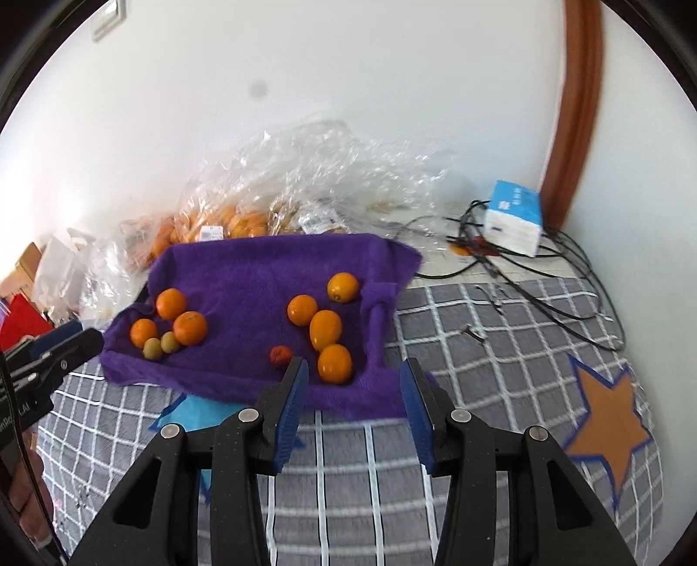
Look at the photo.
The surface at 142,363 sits 0.220 m from the camera.
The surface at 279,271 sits 0.344 m from the camera.
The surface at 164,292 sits 0.283 m from the camera.
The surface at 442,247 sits 0.361 m from the camera.
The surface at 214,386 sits 0.211 m from the camera.
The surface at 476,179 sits 0.434 m from the camera.
